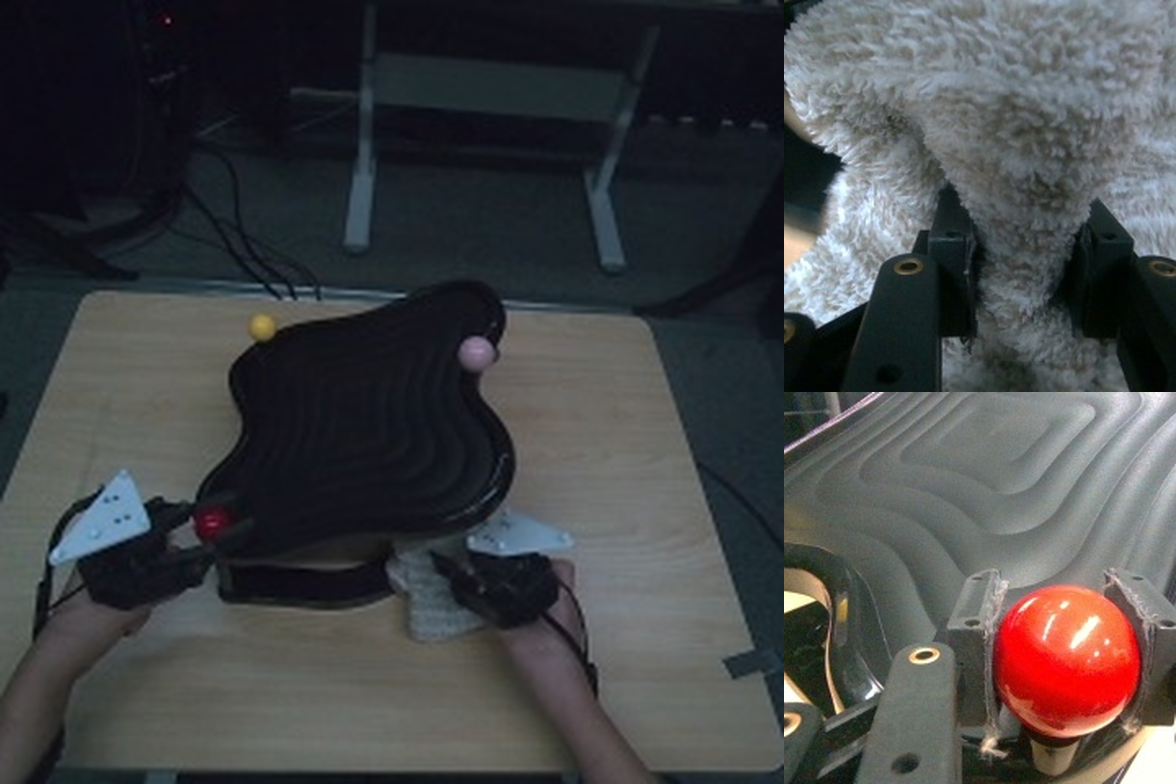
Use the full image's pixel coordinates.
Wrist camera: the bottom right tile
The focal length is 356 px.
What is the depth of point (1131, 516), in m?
0.180
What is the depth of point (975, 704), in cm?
8.0
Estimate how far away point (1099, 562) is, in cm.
16.8
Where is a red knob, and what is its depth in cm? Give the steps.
Position in the image: (1067, 657)
Endpoints: (995, 661), (1138, 661)
Span in the image = 1138 − 995 = 143 px
True span ≈ 3.2 cm
Distance from the camera = focal length × true span / span in the image = 356 × 3.2 / 143 = 8.0 cm
